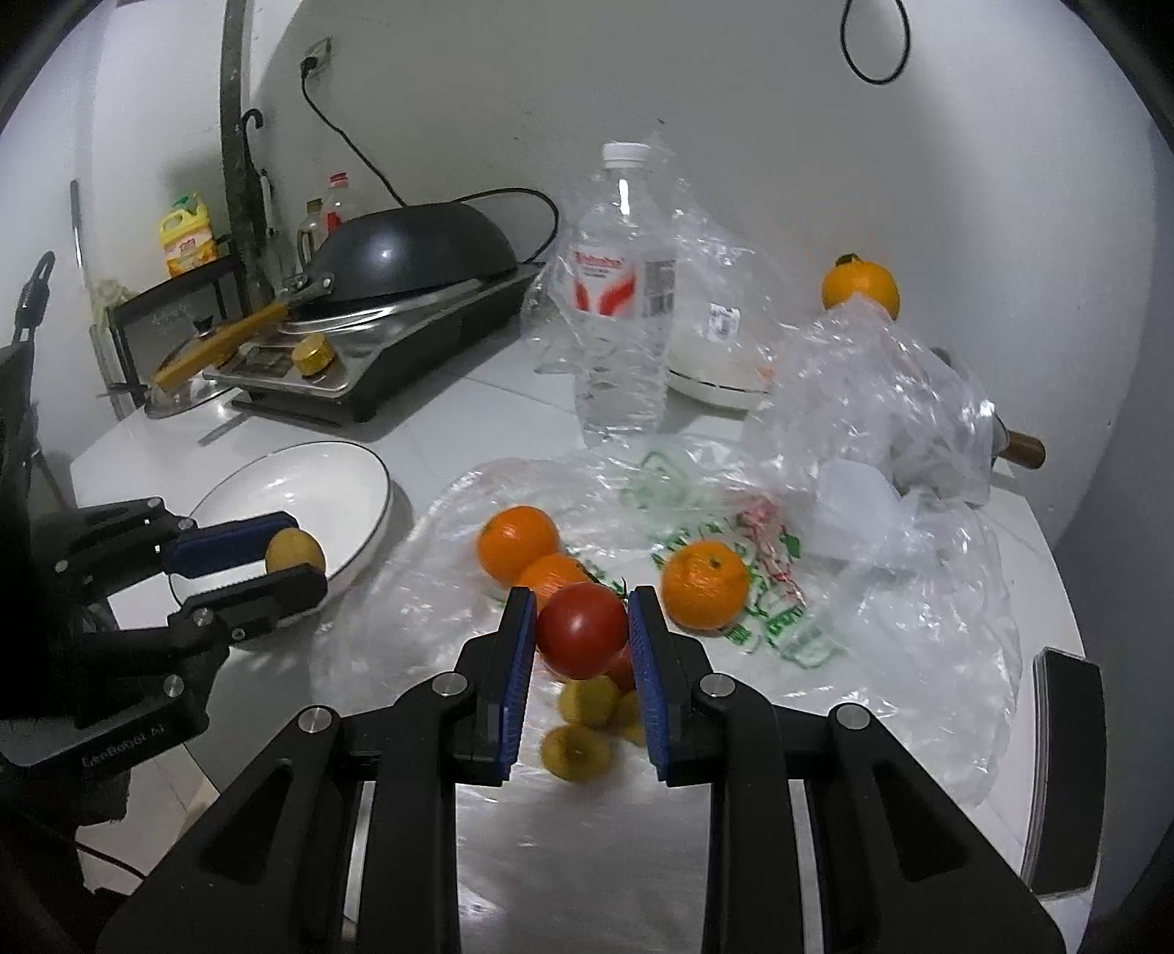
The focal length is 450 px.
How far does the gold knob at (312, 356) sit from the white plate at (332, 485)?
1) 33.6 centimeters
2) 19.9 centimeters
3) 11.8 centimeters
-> 3
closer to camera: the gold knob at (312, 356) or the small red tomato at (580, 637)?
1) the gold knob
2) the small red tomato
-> 2
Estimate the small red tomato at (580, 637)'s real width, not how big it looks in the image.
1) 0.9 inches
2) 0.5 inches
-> 1
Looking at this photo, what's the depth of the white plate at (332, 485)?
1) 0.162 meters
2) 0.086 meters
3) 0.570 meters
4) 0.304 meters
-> 4
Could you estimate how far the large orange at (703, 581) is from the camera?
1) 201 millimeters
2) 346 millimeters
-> 1
